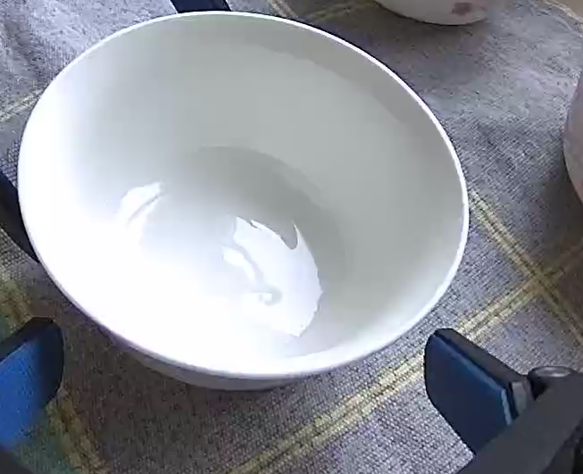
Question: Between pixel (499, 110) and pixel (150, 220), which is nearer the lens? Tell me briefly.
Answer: Pretty sure it's pixel (150, 220).

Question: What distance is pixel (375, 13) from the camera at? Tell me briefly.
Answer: Maybe 11.4 inches.

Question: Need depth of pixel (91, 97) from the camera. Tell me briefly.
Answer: The camera is 6.2 inches from pixel (91, 97).

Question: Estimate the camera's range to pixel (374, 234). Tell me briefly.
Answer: Estimated at 6.7 inches.

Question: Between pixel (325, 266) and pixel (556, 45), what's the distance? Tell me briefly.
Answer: ~8.0 inches

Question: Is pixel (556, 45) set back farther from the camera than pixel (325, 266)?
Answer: Yes.

